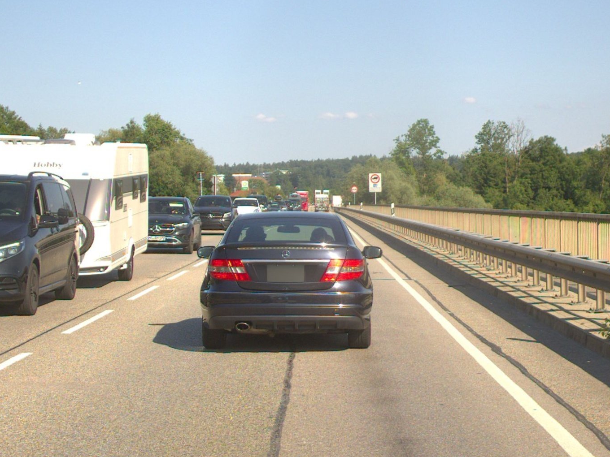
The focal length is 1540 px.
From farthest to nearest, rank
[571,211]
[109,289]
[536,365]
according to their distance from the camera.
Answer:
[571,211] → [109,289] → [536,365]

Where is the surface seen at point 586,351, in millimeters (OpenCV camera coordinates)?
(2657, 1150, 14488)

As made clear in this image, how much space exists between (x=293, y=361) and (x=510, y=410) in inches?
142

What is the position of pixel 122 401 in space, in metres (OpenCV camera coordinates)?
(-1.32, 1.24, 11.11)

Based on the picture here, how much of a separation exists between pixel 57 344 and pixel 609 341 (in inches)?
213

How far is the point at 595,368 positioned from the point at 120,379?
4034 millimetres

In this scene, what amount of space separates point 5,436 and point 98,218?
16489 mm

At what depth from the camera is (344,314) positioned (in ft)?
46.3

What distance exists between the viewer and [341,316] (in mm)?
14110

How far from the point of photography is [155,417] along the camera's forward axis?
1034cm

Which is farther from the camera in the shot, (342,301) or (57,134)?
(57,134)

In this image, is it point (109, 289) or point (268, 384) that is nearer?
point (268, 384)

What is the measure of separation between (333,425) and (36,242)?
34.7ft

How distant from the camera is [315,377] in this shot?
1258 cm

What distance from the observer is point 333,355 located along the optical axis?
560 inches

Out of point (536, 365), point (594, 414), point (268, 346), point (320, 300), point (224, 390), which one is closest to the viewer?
point (594, 414)

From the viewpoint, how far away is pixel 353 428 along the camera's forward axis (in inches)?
393

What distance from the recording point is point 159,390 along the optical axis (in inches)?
461

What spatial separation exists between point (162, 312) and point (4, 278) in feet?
6.76

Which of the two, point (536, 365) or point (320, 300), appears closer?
point (536, 365)

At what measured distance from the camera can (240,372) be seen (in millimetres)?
12979

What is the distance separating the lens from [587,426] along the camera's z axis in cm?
974

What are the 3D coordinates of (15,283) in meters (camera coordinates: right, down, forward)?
(-3.69, 0.70, 19.64)
